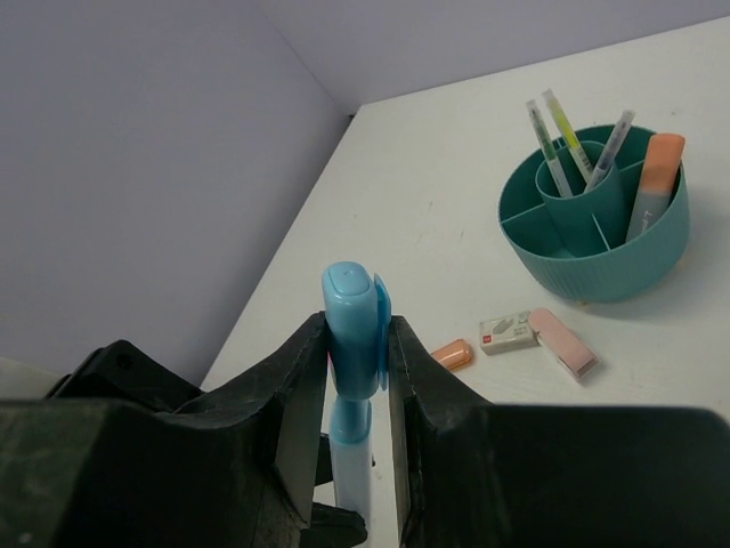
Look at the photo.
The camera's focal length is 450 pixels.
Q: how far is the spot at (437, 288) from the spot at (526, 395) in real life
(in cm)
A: 17
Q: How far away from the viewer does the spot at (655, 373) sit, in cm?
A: 36
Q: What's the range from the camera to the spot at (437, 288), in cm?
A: 54
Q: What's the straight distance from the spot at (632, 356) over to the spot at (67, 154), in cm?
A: 72
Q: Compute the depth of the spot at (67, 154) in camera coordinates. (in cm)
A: 60
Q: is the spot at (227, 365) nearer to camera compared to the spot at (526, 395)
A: no
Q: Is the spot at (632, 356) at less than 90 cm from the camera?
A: yes
